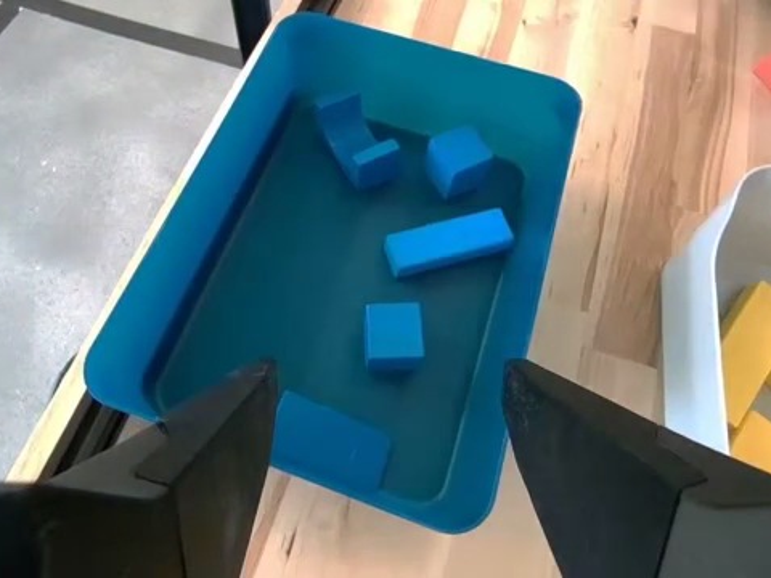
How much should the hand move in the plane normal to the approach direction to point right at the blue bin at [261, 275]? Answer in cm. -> left: 6.6 centimeters and down: 4.3 centimeters
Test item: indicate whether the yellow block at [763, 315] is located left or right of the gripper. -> right
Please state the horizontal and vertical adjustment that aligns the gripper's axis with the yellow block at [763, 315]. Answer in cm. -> right: 22.4 centimeters and down: 5.7 centimeters
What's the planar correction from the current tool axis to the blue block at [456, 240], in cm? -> right: 5.2 centimeters and down: 2.1 centimeters
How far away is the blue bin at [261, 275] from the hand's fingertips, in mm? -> 220 millimeters
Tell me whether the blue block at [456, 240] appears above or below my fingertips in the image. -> above
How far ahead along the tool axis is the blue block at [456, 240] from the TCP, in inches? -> 8.2 inches
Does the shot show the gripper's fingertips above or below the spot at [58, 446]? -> above
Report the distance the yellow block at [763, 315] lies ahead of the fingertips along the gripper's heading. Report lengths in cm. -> 17.6 centimeters
